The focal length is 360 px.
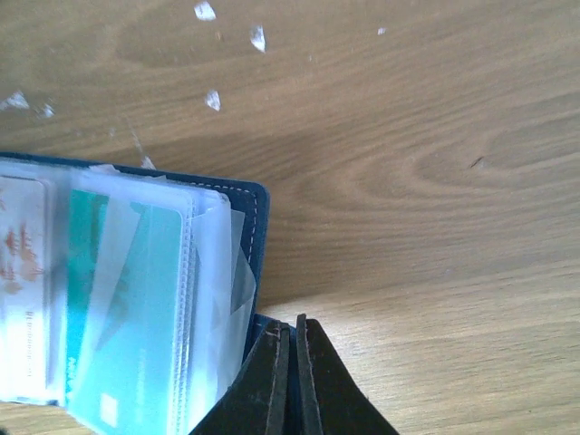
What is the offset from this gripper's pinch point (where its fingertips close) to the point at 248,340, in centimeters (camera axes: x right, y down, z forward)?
(-1.4, 0.5, 1.4)

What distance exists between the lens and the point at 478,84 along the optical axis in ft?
0.396

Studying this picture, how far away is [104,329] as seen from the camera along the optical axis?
0.118 m

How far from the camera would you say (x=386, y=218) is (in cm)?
12.9

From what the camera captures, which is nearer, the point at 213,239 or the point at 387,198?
the point at 213,239

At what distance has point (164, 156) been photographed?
133 mm

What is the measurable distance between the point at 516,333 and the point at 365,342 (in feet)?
0.181

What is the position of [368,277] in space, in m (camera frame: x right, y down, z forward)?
(0.029, 0.022, 0.132)

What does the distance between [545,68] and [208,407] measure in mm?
154

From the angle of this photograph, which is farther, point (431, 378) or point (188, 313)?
point (431, 378)

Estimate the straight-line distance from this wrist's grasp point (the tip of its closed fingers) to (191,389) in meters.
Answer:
0.037

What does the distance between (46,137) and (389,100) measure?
0.130 metres

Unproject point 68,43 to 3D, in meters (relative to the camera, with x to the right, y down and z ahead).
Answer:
(-0.083, -0.065, 0.131)

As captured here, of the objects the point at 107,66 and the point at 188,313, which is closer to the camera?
the point at 188,313

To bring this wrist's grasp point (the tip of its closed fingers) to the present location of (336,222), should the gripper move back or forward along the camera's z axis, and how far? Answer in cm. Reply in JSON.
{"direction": "forward", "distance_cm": 3.5}

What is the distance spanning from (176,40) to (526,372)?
0.178 meters

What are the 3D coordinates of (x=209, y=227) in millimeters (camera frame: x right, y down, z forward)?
(-23, 2, 99)

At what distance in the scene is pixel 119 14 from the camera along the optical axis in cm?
12.8

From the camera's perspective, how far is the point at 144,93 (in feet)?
0.429

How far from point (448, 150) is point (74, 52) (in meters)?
0.142

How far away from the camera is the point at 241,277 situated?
107 mm

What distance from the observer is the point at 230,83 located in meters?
0.128

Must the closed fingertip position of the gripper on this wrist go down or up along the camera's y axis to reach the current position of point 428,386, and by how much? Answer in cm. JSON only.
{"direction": "down", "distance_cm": 3.1}

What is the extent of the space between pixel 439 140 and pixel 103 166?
0.121 metres

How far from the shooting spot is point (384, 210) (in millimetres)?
128
